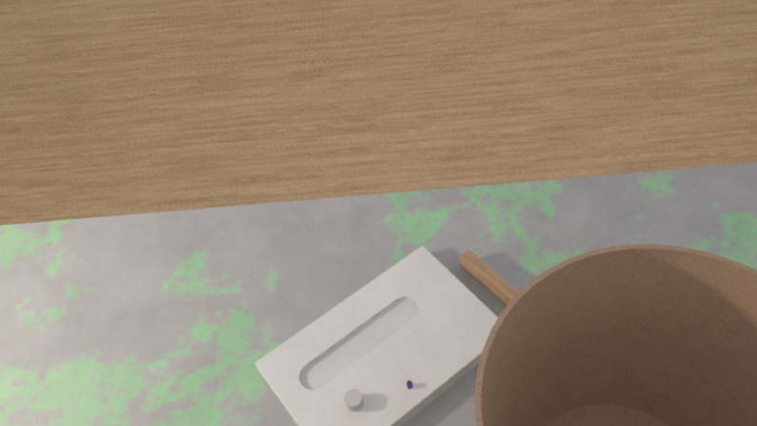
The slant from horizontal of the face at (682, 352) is 81 degrees.
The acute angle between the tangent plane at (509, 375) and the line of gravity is 9 degrees.
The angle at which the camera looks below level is 50 degrees.
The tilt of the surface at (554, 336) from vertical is 9 degrees.
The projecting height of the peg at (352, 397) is 0.5 in.
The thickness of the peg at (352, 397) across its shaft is 0.6 in.
